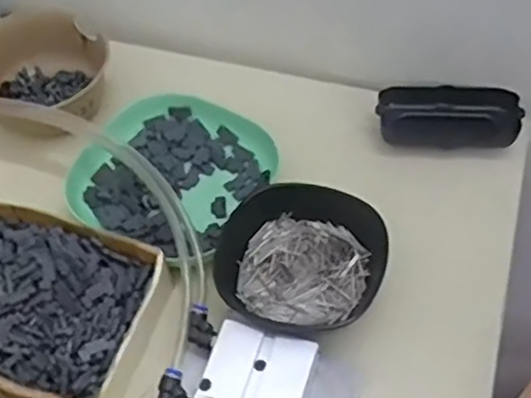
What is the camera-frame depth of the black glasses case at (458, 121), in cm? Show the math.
Edges: (375, 112), (525, 112)
Physical size parallel to the image plane ~ 11.7 cm
Size in pixels = 525 - 375 = 150 px
Focal length ~ 700 px
Distance = focal length * physical size / size in pixels = 700 * 11.7 / 150 = 54.6 cm
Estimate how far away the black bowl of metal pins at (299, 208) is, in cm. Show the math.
Edges: (213, 262), (388, 261)
Physical size parallel to the image plane ~ 12.0 cm
Size in pixels = sqrt((388 - 213)**2 + (262 - 261)**2) = 175 px
Distance = focal length * physical size / size in pixels = 700 * 12.0 / 175 = 48.0 cm
